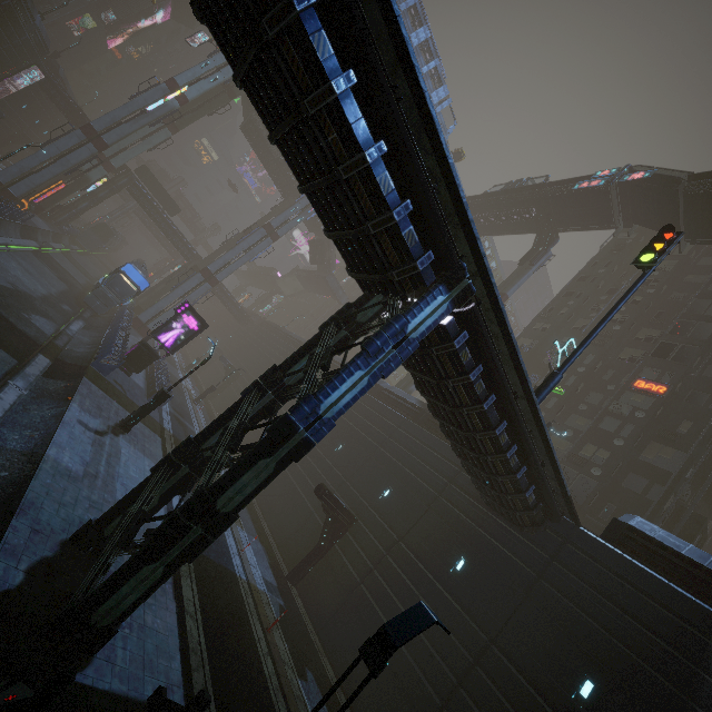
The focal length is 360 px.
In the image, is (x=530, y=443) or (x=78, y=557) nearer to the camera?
(x=78, y=557)

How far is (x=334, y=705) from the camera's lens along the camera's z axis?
1373cm

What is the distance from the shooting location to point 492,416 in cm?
1184

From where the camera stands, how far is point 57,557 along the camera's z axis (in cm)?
826

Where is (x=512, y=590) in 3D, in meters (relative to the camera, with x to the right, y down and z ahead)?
(6.57, 9.84, 14.96)

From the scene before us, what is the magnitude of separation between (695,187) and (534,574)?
98.2 feet

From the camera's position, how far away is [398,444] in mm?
24156

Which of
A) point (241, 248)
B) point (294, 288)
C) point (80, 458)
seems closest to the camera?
point (80, 458)

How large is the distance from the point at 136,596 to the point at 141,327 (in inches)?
1483

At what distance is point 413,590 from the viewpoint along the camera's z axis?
1667cm

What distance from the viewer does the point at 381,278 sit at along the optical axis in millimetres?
9320

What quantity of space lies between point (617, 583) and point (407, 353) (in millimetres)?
12705

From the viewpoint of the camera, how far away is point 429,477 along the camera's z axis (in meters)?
20.8

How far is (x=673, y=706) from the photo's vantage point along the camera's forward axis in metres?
10.7

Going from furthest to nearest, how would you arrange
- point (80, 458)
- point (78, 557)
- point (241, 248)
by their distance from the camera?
point (241, 248) > point (80, 458) > point (78, 557)

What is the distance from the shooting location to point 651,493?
80.9 ft

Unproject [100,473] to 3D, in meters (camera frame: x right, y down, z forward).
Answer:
(-8.86, 4.07, 12.35)

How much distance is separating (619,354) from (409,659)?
32.5 m

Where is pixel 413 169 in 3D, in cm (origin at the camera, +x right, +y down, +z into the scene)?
(127, -413, 789)

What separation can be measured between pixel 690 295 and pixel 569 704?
127 ft

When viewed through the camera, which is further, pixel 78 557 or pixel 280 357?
pixel 280 357

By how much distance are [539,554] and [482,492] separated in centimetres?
324
